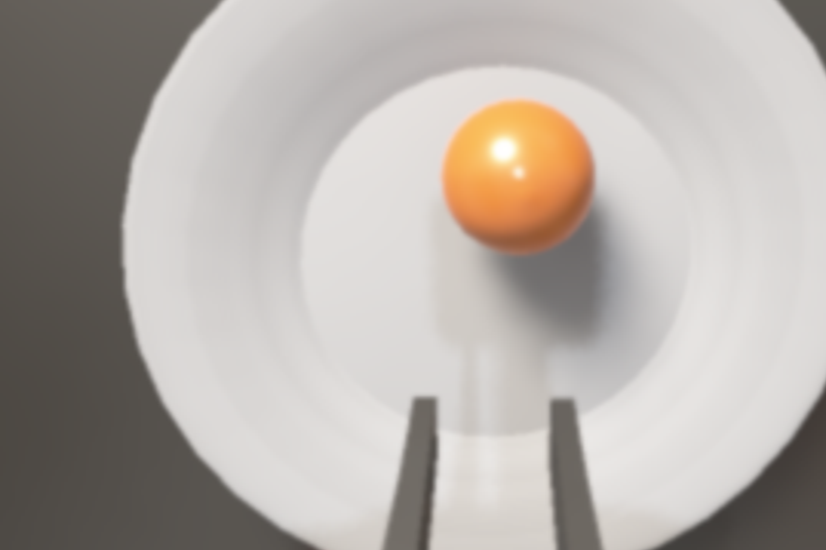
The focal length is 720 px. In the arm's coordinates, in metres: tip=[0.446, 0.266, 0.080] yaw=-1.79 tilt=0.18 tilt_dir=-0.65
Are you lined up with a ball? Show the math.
Ball: pixel (517, 176)
Going straight down, the gripper lands at: (468, 229)
Offset right in the image ≈ 0.010 m
Offset up in the image ≈ 0.024 m
Image right, in the arm's axes = (cos(yaw), sin(yaw)) = (cos(-1.79), sin(-1.79)) = (-0.217, -0.976)
Image up, in the arm's axes = (-sin(yaw), cos(yaw)) = (0.976, -0.217)
Move = offset right × image right + offset up × image up = 0.010 × (-0.217, -0.976) + 0.024 × (0.976, -0.217) = (0.021, -0.015) m
New position = tip + move = (0.446, 0.266) + (0.021, -0.015) = (0.467, 0.251) m
Distance to move = √(0.021² + (-0.015)²) = 0.026 m
Lined up (within 0.02 m)? 0.026 ≥ 0.02, so no
